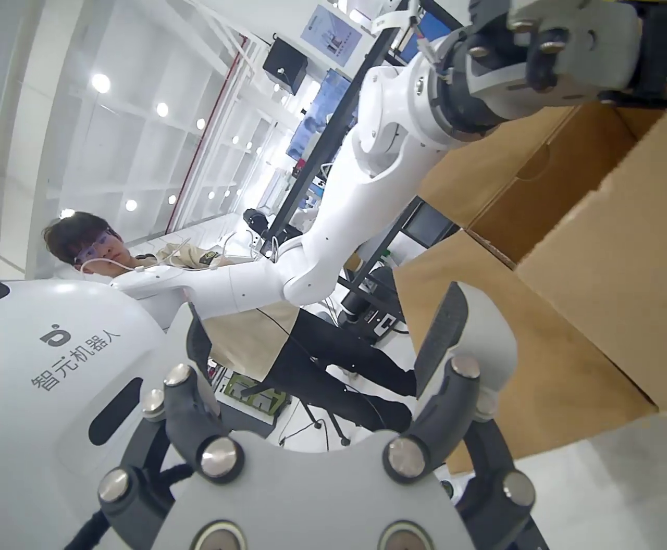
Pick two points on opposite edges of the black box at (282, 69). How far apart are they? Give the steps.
Actual span ≈ 42.0 cm
Edges: (275, 82), (296, 49)
Span in the image = √((296 − 275)² + (82 − 49)²) = 39 px
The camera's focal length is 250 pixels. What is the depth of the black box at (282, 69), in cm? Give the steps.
Depth = focal length × actual span / span in the image = 250 × 42.0 / 39 = 269.2 cm
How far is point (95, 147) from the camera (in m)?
2.847
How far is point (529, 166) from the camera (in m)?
0.309
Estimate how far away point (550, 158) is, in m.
0.301
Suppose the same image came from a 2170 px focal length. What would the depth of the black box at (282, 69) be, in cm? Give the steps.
Depth = focal length × actual span / span in the image = 2170 × 42.0 / 39 = 2336.9 cm
